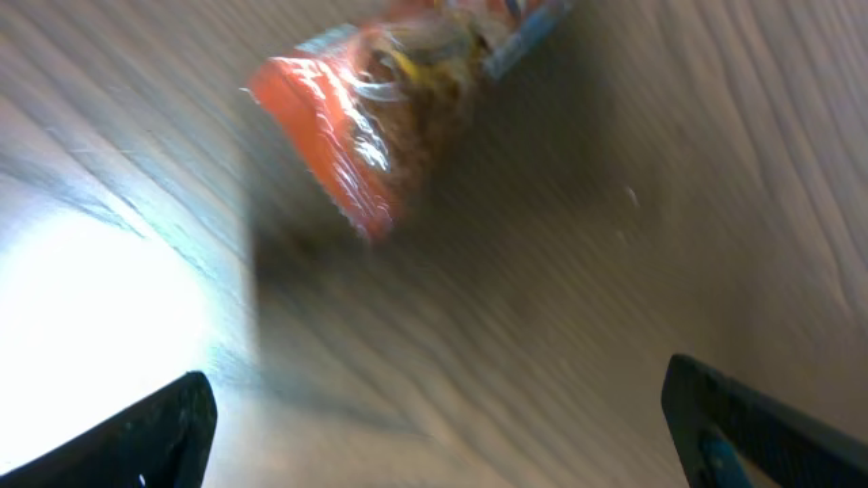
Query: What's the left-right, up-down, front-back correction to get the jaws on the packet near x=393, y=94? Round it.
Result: The packet near x=393, y=94 is 1 centimetre to the left, 6 centimetres up and 5 centimetres forward.
